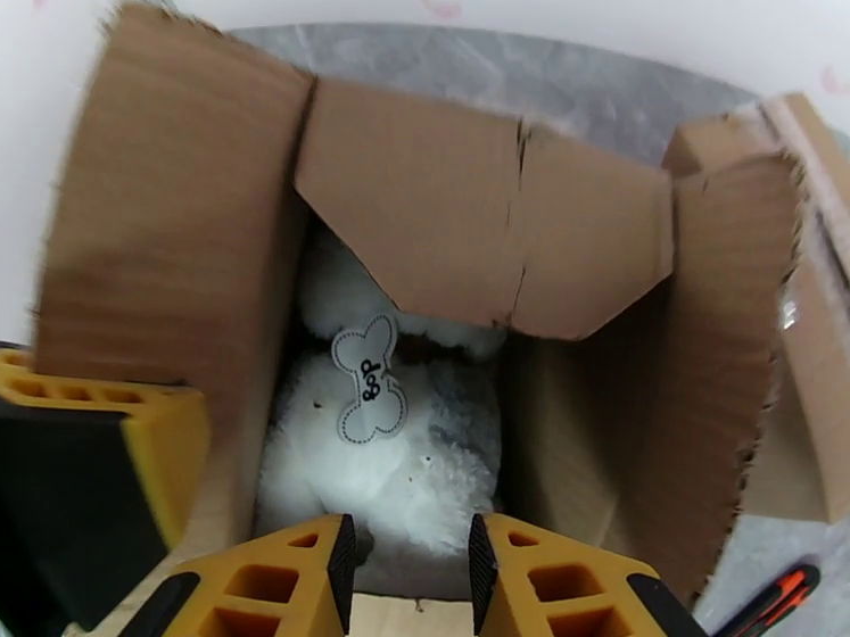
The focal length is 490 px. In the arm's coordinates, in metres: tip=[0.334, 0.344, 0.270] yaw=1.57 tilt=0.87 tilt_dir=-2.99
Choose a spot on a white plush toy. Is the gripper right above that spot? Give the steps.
White plush toy: at (395, 481)
Spot straight below the gripper: (456, 505)
Gap right in the picture ≈ -0.022 m
Gap up in the picture ≈ 0.010 m
Picture right, in the arm's axes = (cos(yaw), sin(yaw)) = (cos(1.57), sin(1.57)) = (0.001, 1.000)
Picture up, in the arm's axes = (-sin(yaw), cos(yaw)) = (-1.000, 0.001)
Move = gap right × picture right + gap up × picture up = -0.022 × (0.001, 1.000) + 0.010 × (-1.000, 0.001) = (-0.010, -0.022) m
Target = tip + move = (0.334, 0.344) + (-0.010, -0.022) = (0.324, 0.322) m
Length of the move = √((-0.010)² + (-0.022)²) = 0.024 m
Lined up (within 0.02 m)? 0.024 ≥ 0.02, so no
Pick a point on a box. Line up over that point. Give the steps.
Box: at (646, 424)
Spot straight below the gripper: (456, 505)
Gap right in the picture ≈ 0.068 m
Gap up in the picture ≈ 0.023 m
Picture right, in the arm's axes = (cos(yaw), sin(yaw)) = (cos(1.57), sin(1.57)) = (0.001, 1.000)
Picture up, in the arm's axes = (-sin(yaw), cos(yaw)) = (-1.000, 0.001)
Move = gap right × picture right + gap up × picture up = 0.068 × (0.001, 1.000) + 0.023 × (-1.000, 0.001) = (-0.023, 0.068) m
Target = tip + move = (0.334, 0.344) + (-0.023, 0.068) = (0.311, 0.412) m
Length of the move = √((-0.023)² + 0.068²) = 0.072 m
Lined up before the move (within 0.02 m)? 0.072 ≥ 0.02, so no
